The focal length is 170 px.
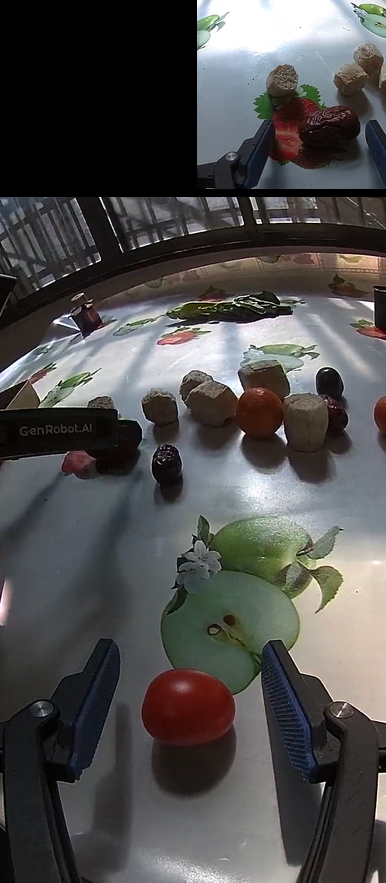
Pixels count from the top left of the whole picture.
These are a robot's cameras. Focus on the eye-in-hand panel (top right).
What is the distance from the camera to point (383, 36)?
0.182 meters

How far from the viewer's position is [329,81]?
0.152m

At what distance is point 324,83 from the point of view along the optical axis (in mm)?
151

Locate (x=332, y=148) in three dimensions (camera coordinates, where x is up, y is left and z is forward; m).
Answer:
(-0.042, -0.030, 0.122)

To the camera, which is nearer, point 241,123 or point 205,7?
point 241,123

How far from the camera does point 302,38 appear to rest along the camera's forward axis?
0.183m

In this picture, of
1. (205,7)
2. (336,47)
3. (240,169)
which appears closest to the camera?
(240,169)

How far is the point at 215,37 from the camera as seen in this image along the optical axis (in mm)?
196

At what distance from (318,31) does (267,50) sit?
0.217 feet

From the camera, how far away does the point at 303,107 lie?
0.141m

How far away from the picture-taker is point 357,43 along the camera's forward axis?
6.91 inches

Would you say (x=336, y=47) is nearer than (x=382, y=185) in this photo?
No

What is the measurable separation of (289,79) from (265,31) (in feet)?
0.309

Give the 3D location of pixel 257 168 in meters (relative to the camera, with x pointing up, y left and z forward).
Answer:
(-0.042, 0.021, 0.088)

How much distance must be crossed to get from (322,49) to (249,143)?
125mm

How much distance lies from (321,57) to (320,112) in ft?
0.242

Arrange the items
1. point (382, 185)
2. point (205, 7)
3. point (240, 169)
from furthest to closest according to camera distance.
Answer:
point (205, 7)
point (382, 185)
point (240, 169)

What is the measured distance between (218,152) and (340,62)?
0.469ft

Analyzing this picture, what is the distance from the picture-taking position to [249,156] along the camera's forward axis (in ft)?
0.279

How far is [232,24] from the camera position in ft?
0.678

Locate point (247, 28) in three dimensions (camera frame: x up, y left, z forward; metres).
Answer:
(0.083, 0.059, 0.200)

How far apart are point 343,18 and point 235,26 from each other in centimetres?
14.7
